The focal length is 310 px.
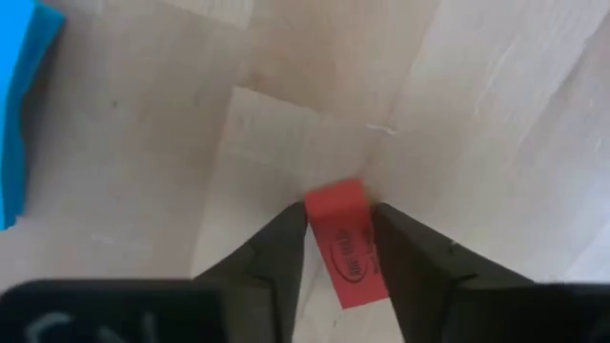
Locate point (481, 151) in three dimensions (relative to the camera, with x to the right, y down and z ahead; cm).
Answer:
(5.2, -0.6, 9.1)

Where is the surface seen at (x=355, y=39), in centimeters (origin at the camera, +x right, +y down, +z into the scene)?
(1.3, -3.2, 7.7)

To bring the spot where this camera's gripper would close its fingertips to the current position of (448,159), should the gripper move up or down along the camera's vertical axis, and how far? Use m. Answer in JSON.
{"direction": "up", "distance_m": 0.022}

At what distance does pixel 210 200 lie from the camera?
9.3 centimetres

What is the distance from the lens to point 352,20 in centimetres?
7.5

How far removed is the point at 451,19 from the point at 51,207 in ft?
0.401

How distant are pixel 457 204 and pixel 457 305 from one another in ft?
0.148

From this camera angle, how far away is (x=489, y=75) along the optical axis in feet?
0.269

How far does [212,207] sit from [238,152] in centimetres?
2.0

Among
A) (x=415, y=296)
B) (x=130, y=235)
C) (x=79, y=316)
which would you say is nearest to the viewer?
(x=79, y=316)

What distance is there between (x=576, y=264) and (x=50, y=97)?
174 millimetres

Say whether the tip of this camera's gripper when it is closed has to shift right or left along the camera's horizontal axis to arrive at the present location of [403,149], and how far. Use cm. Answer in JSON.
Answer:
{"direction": "right", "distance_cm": 1.8}

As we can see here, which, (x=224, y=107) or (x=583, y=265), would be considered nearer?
(x=224, y=107)

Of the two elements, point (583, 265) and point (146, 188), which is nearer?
point (146, 188)

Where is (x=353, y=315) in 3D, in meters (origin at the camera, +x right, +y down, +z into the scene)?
(0.019, 0.055, 0.118)

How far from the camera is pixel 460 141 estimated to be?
8.9 cm

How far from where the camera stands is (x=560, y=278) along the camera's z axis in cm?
11.4

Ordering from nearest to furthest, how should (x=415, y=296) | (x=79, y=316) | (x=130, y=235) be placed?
(x=79, y=316)
(x=415, y=296)
(x=130, y=235)

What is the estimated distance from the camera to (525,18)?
0.077 meters

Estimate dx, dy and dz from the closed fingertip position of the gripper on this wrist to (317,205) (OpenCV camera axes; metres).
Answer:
(-0.006, -0.008, -0.016)

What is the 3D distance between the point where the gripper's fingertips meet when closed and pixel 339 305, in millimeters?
33

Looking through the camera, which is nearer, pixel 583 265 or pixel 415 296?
pixel 415 296

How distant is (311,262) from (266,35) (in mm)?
71

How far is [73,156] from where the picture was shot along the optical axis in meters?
0.086

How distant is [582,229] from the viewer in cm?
10.4

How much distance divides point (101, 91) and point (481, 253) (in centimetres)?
12.7

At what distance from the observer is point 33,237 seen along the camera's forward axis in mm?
96
